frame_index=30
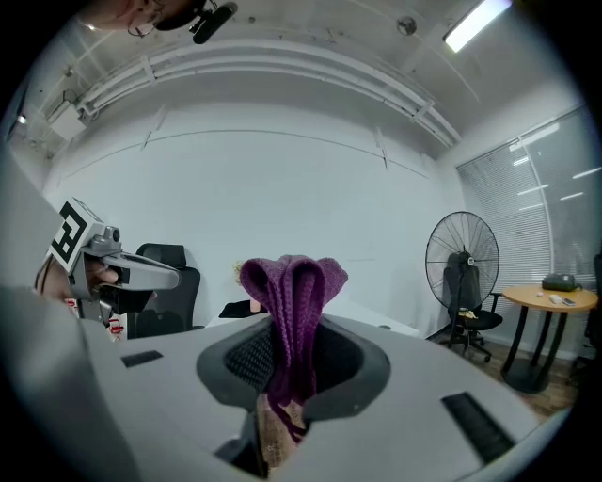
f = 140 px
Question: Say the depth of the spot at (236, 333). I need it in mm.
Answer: 69 millimetres from the camera.

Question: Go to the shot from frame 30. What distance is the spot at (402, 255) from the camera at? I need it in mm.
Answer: Its depth is about 1202 millimetres.

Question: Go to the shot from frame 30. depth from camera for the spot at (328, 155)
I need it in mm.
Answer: I'd say 1163 millimetres.

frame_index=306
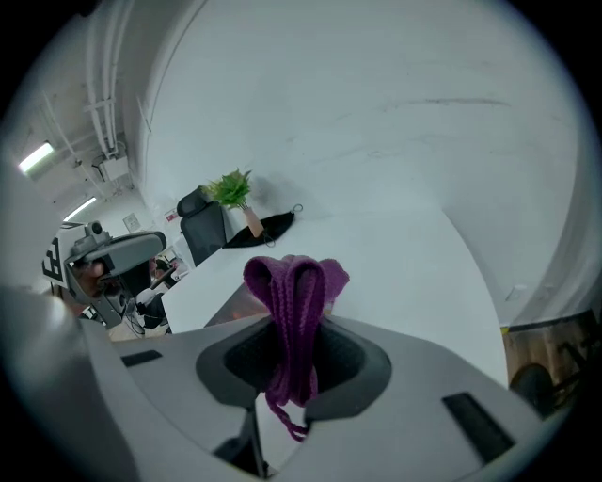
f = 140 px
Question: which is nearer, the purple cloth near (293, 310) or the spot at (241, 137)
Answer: It looks like the purple cloth near (293, 310) is nearer.

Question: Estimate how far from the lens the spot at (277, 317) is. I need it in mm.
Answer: Looks like 80 millimetres.

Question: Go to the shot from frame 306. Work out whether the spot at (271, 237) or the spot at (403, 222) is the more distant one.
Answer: My answer is the spot at (271, 237).

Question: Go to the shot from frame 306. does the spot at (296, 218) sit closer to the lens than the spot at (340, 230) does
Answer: no

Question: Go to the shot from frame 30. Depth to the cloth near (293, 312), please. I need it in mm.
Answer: Roughly 81 millimetres from the viewpoint.

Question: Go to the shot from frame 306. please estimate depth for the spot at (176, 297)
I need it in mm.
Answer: I'd estimate 403 millimetres.

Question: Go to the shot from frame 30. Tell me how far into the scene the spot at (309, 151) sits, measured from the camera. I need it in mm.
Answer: 1126 millimetres from the camera.

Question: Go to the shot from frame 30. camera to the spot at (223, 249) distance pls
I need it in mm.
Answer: 881 millimetres.

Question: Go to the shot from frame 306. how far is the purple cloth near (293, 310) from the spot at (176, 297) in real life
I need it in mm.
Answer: About 575 millimetres.

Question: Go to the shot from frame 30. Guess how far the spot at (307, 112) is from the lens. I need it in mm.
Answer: It's about 1189 millimetres away.

